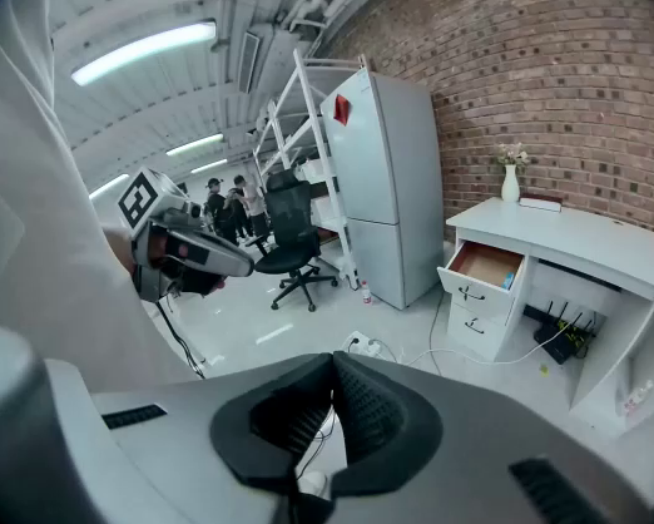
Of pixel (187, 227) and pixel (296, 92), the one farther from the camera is pixel (296, 92).
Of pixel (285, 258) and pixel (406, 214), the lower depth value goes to pixel (406, 214).
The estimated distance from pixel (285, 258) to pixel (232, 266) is 1.41 meters.
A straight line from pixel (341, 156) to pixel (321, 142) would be 0.23 meters long.
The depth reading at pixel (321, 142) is 1.31 meters.
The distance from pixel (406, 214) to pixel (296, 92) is 1.57 meters.
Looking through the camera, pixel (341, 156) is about 1.25 meters away.
